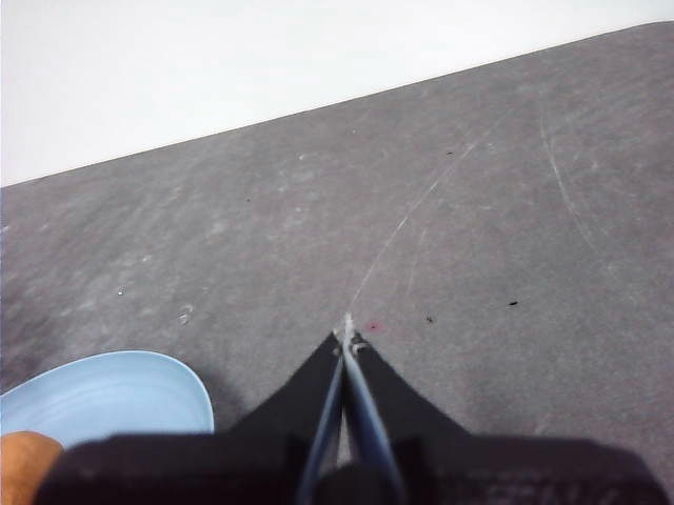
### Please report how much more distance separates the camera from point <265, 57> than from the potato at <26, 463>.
51.4 centimeters.

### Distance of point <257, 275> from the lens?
39.8 centimeters.

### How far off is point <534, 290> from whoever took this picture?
30.3 centimeters.

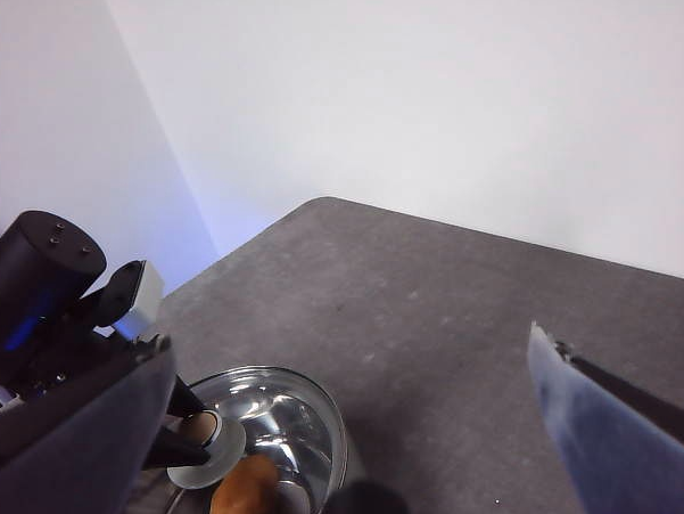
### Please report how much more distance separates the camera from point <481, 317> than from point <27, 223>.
42.1 centimeters.

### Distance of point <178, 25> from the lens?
122.4 centimeters.

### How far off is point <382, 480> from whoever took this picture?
56.8 centimeters.

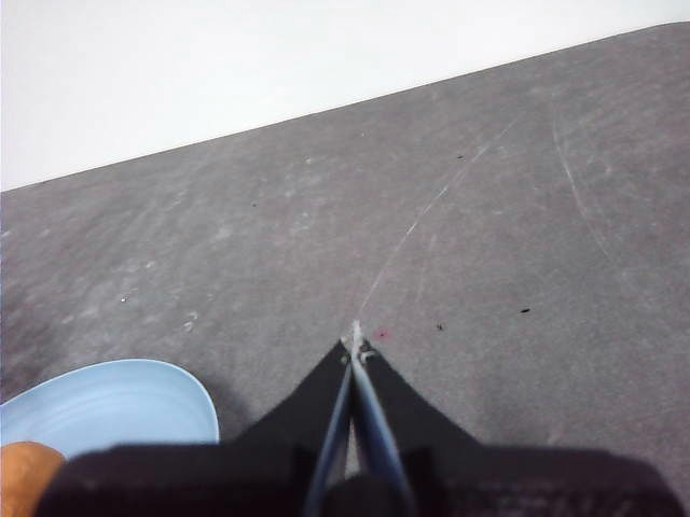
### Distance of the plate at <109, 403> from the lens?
31.2 centimeters.

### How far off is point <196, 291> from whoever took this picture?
41.0 centimeters.

